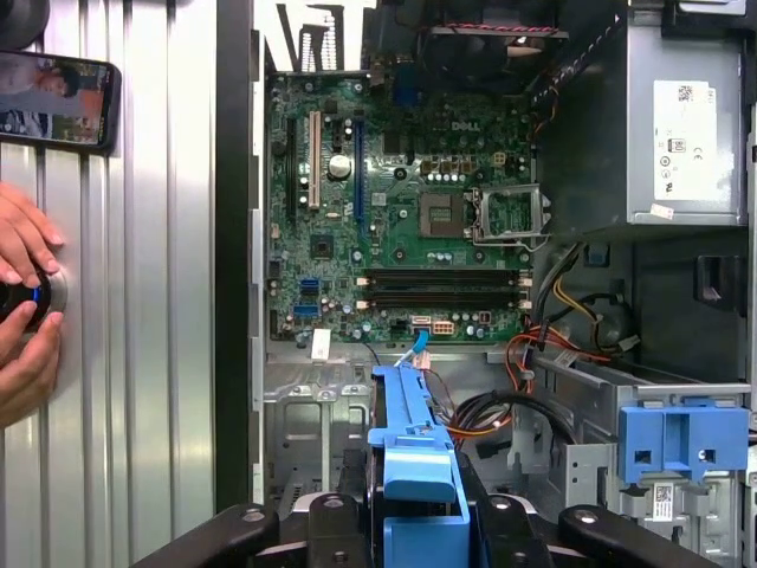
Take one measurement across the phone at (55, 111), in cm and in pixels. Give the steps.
True size ≈ 8.1 cm
Edge pixels: (51, 146), (62, 57)
Size in pixels = √((62 − 51)² + (146 − 57)²) = 90 px
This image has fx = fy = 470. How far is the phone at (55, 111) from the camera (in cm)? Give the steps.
Distance = focal length × true size / size in pixels = 470 × 8.1 / 90 = 42.3 cm
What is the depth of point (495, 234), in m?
0.439
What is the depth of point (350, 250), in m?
0.433
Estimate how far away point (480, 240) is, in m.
0.436
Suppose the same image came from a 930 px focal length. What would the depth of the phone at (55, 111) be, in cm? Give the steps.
Distance = focal length × true size / size in pixels = 930 × 8.1 / 90 = 83.7 cm
